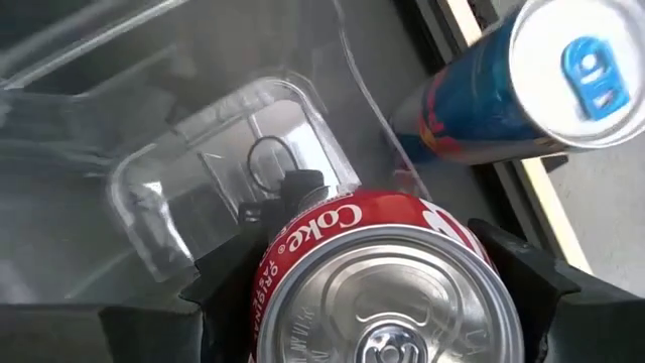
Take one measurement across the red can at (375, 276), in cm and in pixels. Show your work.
Actual span ~ 5.2 cm
Endpoints: (255, 276), (499, 276)
Span in pixels = 499 - 255 = 244 px
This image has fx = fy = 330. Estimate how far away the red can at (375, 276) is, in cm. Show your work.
Depth = focal length * actual span / span in pixels = 330 * 5.2 / 244 = 7.0 cm
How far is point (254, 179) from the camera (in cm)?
21.0
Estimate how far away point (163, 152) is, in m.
0.209
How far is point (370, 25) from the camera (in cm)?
22.6
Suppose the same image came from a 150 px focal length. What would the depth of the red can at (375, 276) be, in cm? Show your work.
Depth = focal length * actual span / span in pixels = 150 * 5.2 / 244 = 3.2 cm
